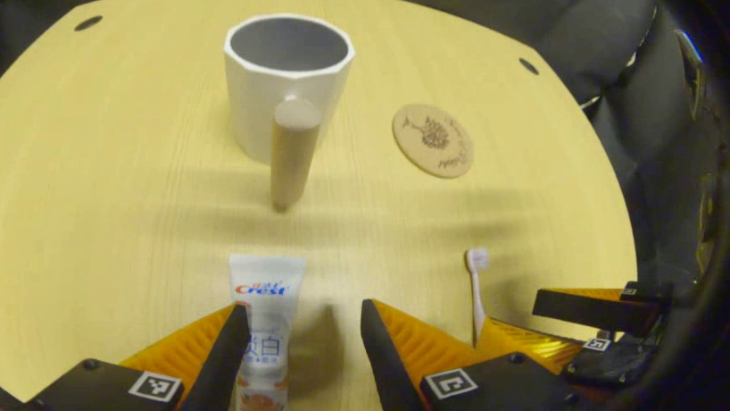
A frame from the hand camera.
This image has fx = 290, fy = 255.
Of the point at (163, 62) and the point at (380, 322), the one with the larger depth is the point at (163, 62).
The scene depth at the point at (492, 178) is 30 cm.
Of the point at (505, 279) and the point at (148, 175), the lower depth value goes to the point at (148, 175).
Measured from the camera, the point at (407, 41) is 36 cm away.
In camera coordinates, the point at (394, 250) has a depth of 22 cm.
